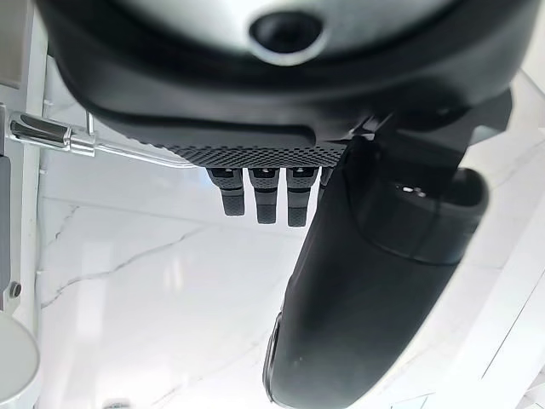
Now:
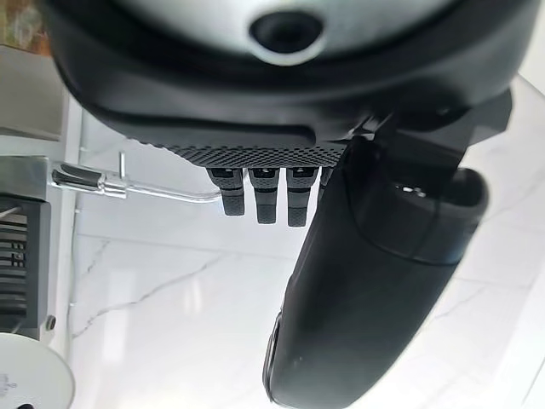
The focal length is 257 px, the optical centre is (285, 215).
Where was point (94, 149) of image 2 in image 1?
[60, 103]
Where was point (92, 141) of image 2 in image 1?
[57, 94]
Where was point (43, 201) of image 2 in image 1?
[2, 156]
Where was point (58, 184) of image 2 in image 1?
[18, 137]
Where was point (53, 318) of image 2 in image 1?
[17, 284]
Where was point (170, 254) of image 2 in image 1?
[147, 223]
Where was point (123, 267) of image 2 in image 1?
[96, 234]
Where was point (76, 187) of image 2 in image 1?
[38, 142]
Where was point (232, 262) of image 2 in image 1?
[214, 235]
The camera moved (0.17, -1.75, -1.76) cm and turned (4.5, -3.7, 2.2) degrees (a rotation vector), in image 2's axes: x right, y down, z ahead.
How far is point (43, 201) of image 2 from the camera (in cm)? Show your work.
Same point in image 1: (2, 156)
Lens distortion: too large to triangulate
Depth ≈ 37.9 cm
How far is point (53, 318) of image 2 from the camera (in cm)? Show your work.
Same point in image 1: (17, 284)
Lens distortion: small
Corrected for the turn = (17, 284) rotated by (-4.5, 3.7, -2.2) degrees = (47, 311)
Disparity in y = 311 − 318 = -7 px, too small to triangulate
Depth ≈ 44.3 cm
